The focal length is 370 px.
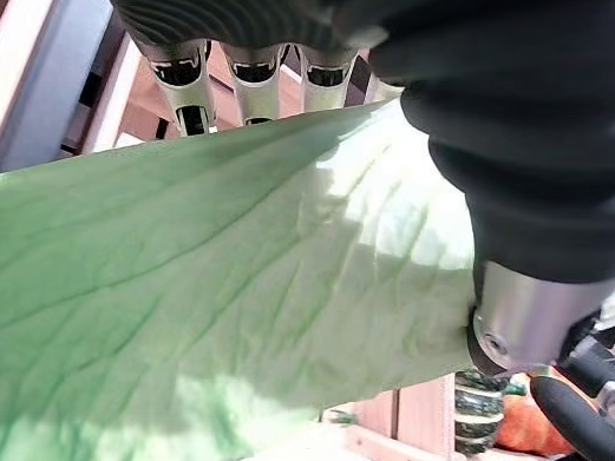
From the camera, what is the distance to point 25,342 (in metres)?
0.104

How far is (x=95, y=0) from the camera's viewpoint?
0.793 ft

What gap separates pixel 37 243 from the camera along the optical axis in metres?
0.114

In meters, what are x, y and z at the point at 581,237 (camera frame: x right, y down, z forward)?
(0.045, 0.001, 0.063)

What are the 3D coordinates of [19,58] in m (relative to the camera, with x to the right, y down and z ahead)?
(-0.162, -0.097, 0.204)

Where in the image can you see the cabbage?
(183, 308)

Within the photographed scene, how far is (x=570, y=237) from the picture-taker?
0.064m

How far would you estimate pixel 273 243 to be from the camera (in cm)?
12.1

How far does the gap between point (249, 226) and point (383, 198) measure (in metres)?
0.047

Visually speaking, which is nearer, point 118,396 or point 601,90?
point 601,90

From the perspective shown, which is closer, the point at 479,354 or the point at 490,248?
the point at 490,248

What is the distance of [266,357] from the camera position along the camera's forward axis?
111mm

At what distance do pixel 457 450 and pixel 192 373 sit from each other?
55.6cm

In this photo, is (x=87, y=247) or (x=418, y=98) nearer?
(x=418, y=98)

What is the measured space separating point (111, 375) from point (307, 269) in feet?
0.213

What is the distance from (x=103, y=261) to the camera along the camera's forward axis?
115mm

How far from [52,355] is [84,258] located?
0.029 meters

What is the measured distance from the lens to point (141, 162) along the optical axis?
129 millimetres
